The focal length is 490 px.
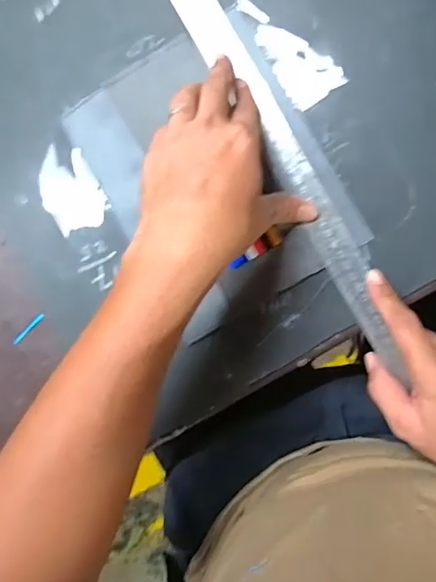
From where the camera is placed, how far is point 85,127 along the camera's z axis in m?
0.427

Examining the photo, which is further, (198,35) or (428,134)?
(198,35)

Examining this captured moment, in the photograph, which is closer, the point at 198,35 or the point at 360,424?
the point at 198,35

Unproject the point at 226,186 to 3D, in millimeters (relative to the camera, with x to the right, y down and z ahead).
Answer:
(7, -65, 298)

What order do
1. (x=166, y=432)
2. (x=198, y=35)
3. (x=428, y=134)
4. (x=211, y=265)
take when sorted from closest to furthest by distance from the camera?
(x=211, y=265) < (x=428, y=134) < (x=198, y=35) < (x=166, y=432)

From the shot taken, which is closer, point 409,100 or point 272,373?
point 409,100

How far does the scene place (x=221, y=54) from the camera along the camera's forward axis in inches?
15.22

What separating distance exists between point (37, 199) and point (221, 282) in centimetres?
17.9

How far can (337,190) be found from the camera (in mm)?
374

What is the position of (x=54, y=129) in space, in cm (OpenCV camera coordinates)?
(-13.4, -13.9, 43.4)

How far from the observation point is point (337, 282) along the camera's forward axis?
0.386 m

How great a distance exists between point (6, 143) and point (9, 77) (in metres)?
0.055

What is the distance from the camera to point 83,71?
0.421 meters

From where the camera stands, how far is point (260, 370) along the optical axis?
16.35 inches

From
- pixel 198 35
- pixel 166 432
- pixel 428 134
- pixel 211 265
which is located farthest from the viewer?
pixel 166 432

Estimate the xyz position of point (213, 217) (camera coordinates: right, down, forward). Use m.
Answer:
(0.000, -0.045, 0.295)

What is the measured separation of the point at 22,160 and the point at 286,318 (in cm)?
26.2

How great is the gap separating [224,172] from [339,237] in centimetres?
12.5

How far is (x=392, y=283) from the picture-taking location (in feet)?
1.216

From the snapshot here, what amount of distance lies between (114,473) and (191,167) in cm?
19.1

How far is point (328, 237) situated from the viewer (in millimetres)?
382

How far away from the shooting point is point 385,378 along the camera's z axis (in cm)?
37.7

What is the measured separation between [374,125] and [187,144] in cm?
15.0
